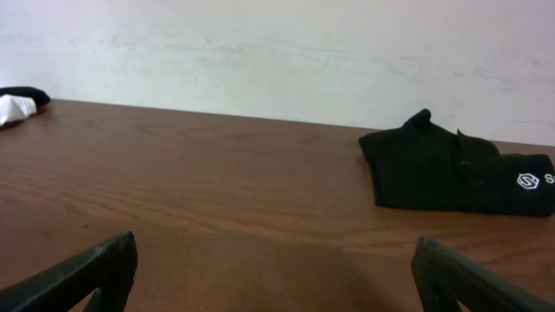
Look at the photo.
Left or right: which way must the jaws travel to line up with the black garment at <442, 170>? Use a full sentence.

To center on the black garment at <442, 170>, the arm must translate right.

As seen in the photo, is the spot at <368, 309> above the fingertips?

No.

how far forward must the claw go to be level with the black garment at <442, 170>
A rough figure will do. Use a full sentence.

Moving straight along its axis, the tool tip reaches the level of the black garment at <442, 170> after 29 cm.

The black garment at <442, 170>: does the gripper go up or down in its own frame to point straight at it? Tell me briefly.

Shift down.

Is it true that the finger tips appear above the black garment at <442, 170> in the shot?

No.

